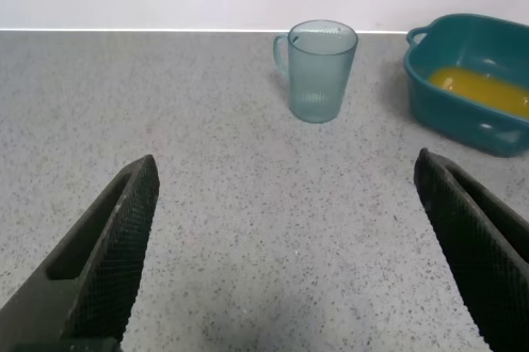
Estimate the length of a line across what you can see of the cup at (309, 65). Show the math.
Real size ≈ 12.5 cm
Edge pixels: (296, 117), (321, 21)
Size in pixels = √((321 - 296)² + (117 - 21)²) = 99 px
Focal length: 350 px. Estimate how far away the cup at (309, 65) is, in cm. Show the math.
Distance = focal length · real size / size in pixels = 350 · 12.5 / 99 = 44.2 cm
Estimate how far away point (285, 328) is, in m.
0.305
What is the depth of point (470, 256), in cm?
9.2
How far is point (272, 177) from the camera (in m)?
0.415
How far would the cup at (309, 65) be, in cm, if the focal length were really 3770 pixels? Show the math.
Distance = focal length · real size / size in pixels = 3770 · 12.5 / 99 = 476.0 cm
